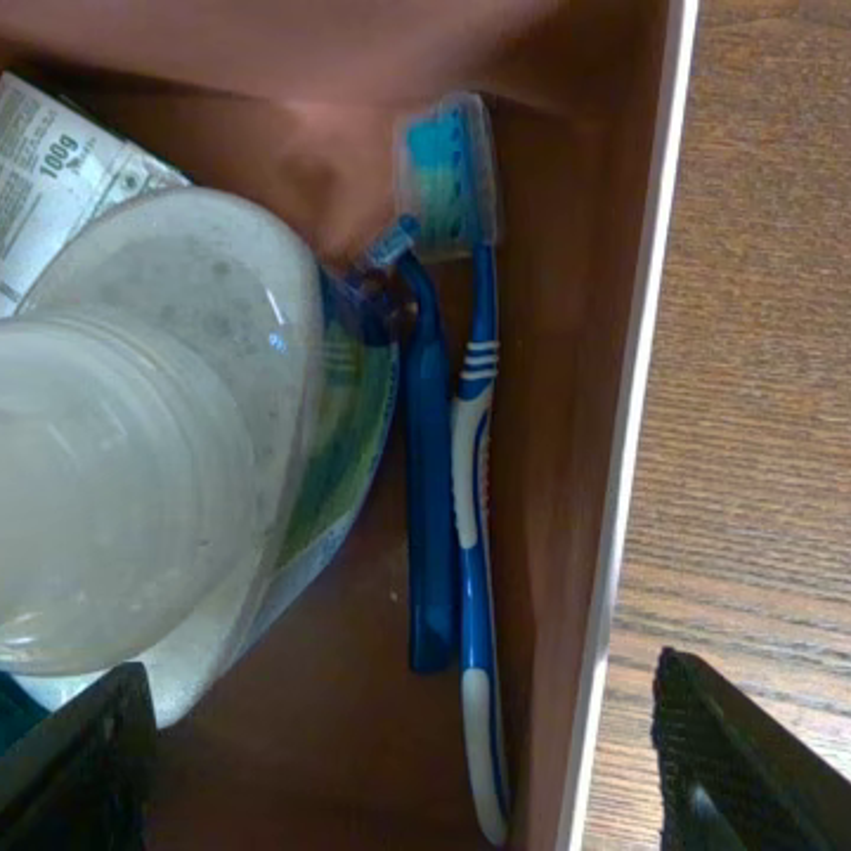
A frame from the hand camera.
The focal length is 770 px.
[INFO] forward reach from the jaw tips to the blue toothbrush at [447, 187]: 12.1 cm
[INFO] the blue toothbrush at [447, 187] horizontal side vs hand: right
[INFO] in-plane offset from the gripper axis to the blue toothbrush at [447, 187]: right: 1.7 cm, up: 4.6 cm
